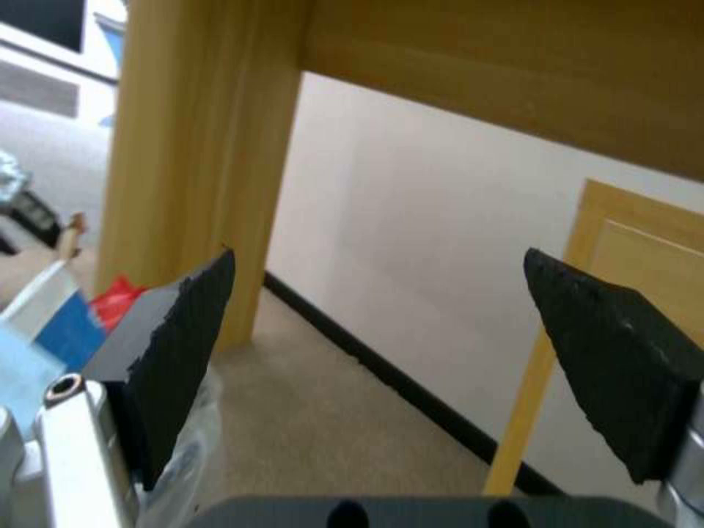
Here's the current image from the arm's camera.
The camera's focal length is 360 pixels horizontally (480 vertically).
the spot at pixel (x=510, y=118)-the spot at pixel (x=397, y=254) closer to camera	spot at pixel (x=510, y=118)
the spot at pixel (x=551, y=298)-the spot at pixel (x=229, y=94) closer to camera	spot at pixel (x=551, y=298)
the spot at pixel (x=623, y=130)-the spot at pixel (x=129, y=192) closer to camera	spot at pixel (x=623, y=130)
